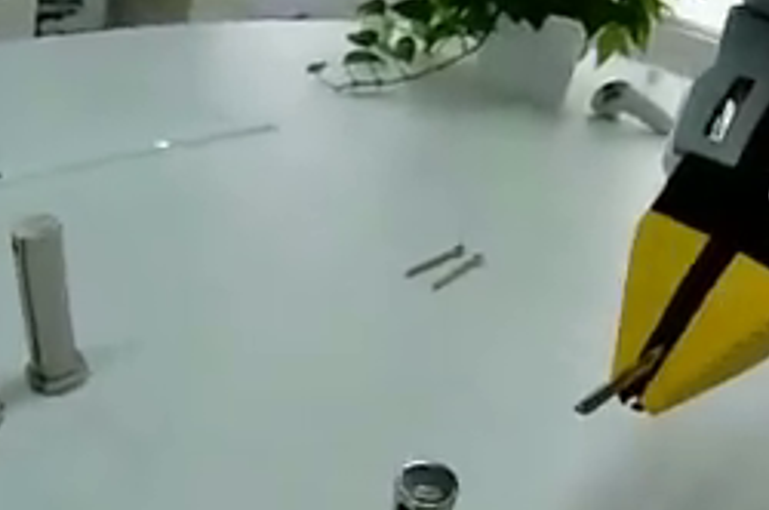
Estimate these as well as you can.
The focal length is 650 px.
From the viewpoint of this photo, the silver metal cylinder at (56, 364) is 21.1 cm away.
